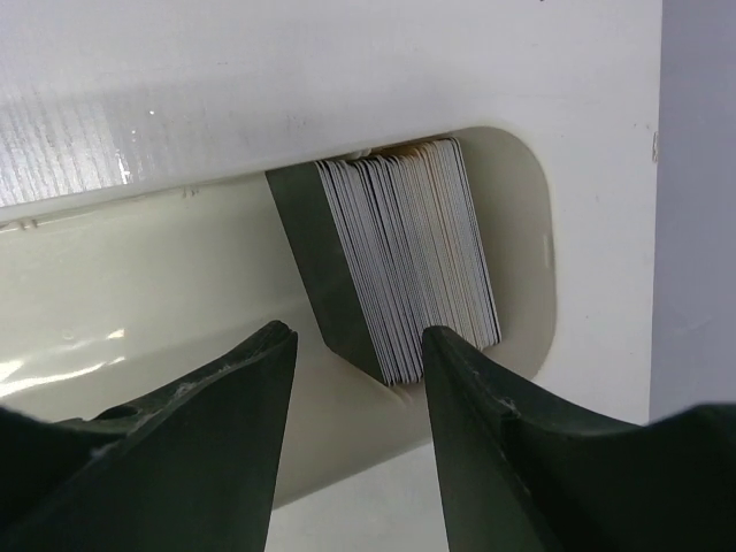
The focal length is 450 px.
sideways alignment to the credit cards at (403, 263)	0.016 meters to the right
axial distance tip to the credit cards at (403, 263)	0.023 meters
